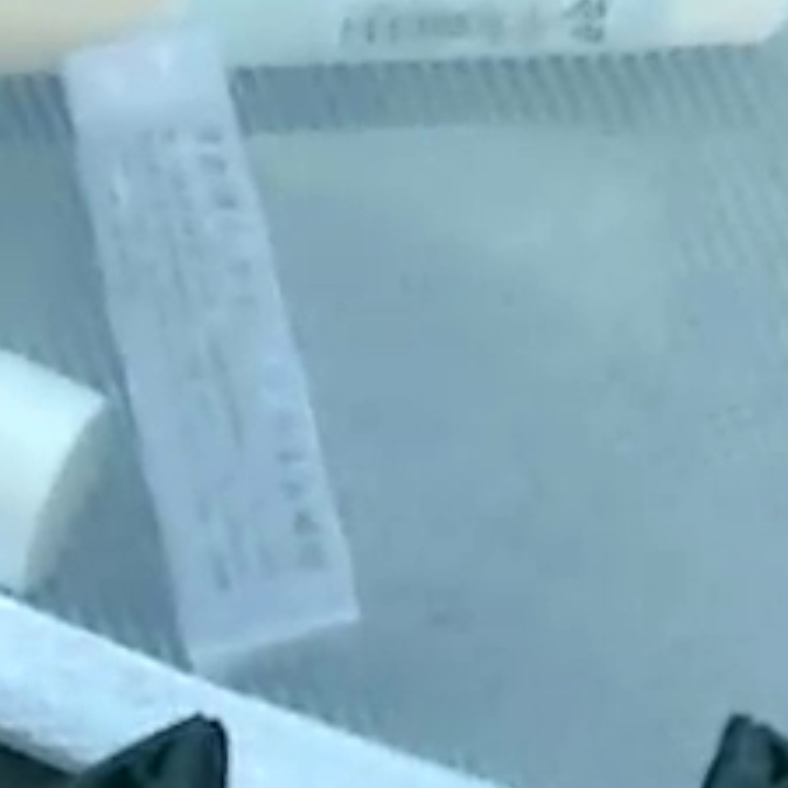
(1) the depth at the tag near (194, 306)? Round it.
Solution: About 16 cm
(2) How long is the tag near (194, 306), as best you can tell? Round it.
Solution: About 7 cm
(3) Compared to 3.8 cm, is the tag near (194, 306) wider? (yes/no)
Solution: No
